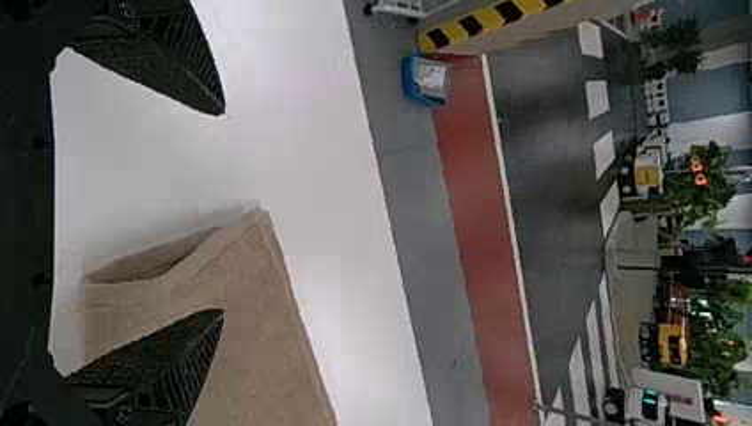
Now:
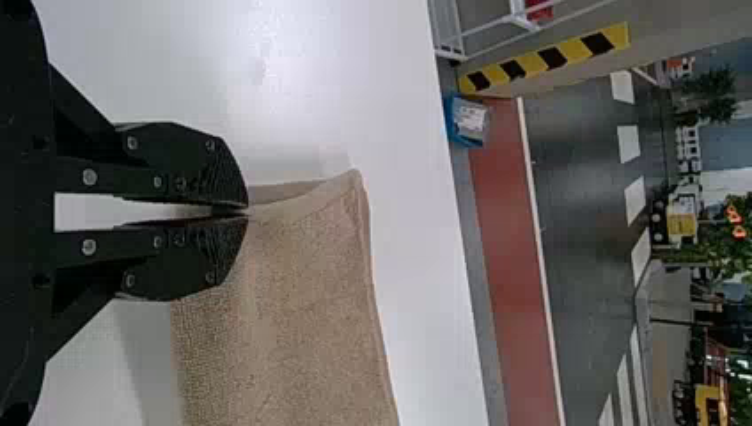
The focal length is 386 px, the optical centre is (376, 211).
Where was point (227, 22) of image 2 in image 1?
out of view
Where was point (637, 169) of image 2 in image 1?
[606, 124]
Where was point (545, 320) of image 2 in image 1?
[515, 273]
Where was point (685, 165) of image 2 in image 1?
[653, 119]
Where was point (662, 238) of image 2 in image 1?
[630, 190]
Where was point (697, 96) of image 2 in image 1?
[665, 49]
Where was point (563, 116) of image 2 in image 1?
[529, 72]
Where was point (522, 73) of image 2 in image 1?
[480, 29]
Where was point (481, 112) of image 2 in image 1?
[441, 70]
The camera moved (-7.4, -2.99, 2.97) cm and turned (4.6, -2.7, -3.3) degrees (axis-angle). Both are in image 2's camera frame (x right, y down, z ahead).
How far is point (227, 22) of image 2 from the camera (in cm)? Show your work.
Match in image 1: out of view, so can't triangulate
Estimated depth: about 25.6 cm
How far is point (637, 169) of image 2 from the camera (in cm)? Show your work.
Match in image 1: (606, 124)
Lens distortion: small
Without the rotation = (606, 124) rotated by (-4.6, 2.7, 3.3) degrees = (632, 168)
Disparity in x = 632 - 637 = -5 px, too small to triangulate
Estimated depth: about 687.8 cm
